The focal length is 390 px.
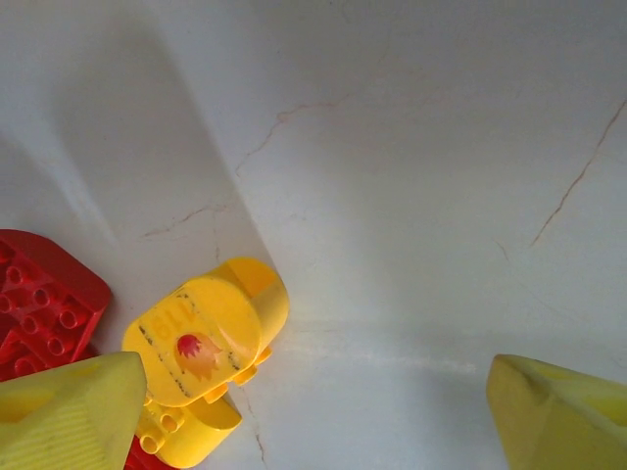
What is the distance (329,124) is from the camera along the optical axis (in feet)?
0.477

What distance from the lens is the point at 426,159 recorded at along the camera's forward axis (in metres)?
0.139

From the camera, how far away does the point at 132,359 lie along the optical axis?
0.089 meters

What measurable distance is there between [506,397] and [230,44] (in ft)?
0.489

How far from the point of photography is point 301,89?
0.146 meters

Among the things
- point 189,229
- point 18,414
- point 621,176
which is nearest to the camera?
point 18,414

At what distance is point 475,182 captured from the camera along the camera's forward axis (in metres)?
0.136

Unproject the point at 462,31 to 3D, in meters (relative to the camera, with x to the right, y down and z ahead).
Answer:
(0.051, -0.069, 0.129)

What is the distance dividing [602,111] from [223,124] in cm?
13.4

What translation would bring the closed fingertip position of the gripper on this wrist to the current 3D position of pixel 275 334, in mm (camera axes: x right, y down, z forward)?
(-16, 6, 61)

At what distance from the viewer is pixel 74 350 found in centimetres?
17.2

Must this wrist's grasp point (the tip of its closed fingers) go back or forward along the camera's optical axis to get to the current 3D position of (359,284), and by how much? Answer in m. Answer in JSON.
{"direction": "forward", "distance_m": 0.059}

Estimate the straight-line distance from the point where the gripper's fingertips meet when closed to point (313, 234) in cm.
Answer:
6.9

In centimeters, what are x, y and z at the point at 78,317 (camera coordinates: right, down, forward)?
(-10.0, 3.5, 16.3)

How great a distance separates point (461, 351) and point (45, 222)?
199mm

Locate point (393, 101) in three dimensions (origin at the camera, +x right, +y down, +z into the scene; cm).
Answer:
(2.9, -4.8, 13.8)

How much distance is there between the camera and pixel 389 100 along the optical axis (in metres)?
0.139

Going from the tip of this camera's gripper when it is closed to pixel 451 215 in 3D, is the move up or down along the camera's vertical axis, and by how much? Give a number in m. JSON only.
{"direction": "up", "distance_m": 0.041}

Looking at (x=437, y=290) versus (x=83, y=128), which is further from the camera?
(x=83, y=128)

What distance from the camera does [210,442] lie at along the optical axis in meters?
0.164

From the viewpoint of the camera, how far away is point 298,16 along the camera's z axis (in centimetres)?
14.2

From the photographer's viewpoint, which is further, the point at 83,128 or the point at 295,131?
the point at 83,128

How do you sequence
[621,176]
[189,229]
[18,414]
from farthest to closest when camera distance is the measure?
[189,229] > [621,176] > [18,414]

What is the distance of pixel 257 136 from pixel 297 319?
0.077 m

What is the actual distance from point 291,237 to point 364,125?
2.04 inches

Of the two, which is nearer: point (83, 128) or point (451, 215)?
point (451, 215)

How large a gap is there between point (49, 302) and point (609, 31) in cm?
23.0
